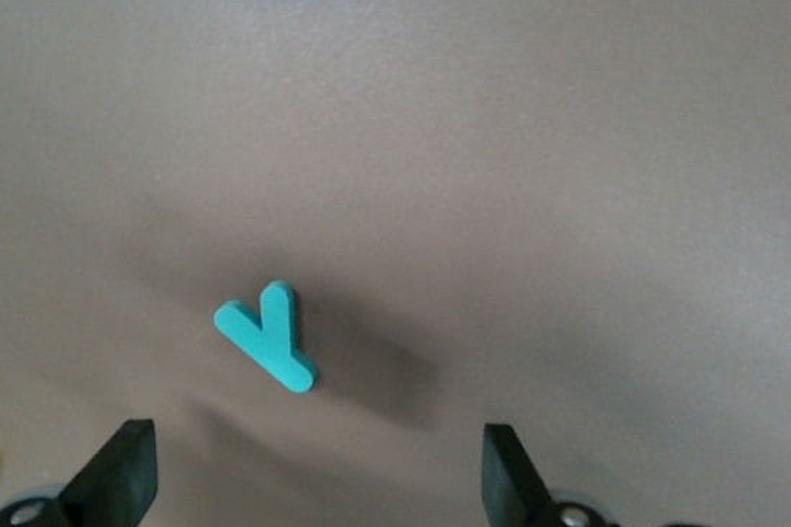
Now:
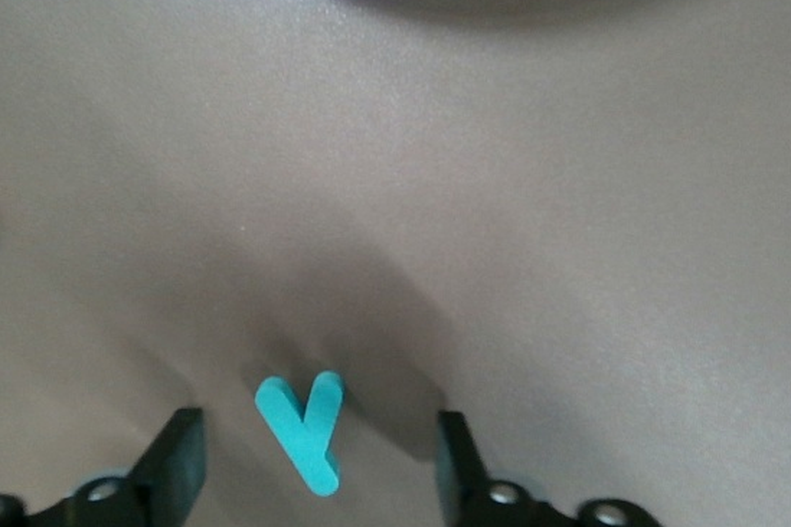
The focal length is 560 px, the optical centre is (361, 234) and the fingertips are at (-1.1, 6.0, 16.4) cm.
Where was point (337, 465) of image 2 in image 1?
[306, 360]
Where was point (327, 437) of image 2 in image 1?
[288, 336]
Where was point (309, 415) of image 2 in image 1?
[265, 322]
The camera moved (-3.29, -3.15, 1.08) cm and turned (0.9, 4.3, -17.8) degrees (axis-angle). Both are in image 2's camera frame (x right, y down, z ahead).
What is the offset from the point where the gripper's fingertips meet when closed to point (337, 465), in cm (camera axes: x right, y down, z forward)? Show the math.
Match in image 1: (306, 360)
Lens distortion: small
Without the rotation = (306, 360) rotated by (-0.9, -4.3, 17.8) degrees = (226, 341)
Parallax in y = 341 - 465 = -124 px
Pixels from centre = 341 - 234 = 107 px
Depth = (focal length * move down - pixels from centre * move ahead) / parallax = (560 * (-3.15) - 107 * 1.08) / (-124) = (-1764 - 115.56) / (-124) = -1879.56 / (-124) = 15.2 cm
Right of the camera = (x - centre x) * depth / focal length = (337 - 361) * 15.2 / 560 = -0.7 cm
Down from the camera = (y - centre y) * depth / focal length = (465 - 234) * 15.2 / 560 = 6.3 cm
Offset = (right, down, depth) - fingertips = (-0.7, 6.3, 15.2) - (-1.1, 6.0, 16.4) = (0.4, 0.3, -1.2) cm
Between the fingers? yes
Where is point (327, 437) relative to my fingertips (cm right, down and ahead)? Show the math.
Match in image 1: (288, 336)
Lens distortion: small
Without the rotation = (288, 336) rotated by (-0.9, -4.3, 17.8) degrees = (215, 312)
Parallax in y = 312 - 437 = -125 px
Pixels from centre = 312 - 234 = 78 px
Depth = (focal length * move down - pixels from centre * move ahead) / parallax = (560 * (-3.15) - 78 * 1.08) / (-125) = (-1764 - 84.24) / (-125) = -1848.24 / (-125) = 14.8 cm
Right of the camera = (x - centre x) * depth / focal length = (327 - 361) * 14.8 / 560 = -0.9 cm
Down from the camera = (y - centre y) * depth / focal length = (437 - 234) * 14.8 / 560 = 5.4 cm
Offset = (right, down, depth) - fingertips = (-0.9, 5.4, 14.8) - (-1.1, 6.0, 16.4) = (0.2, -0.6, -1.6) cm
Between the fingers? yes
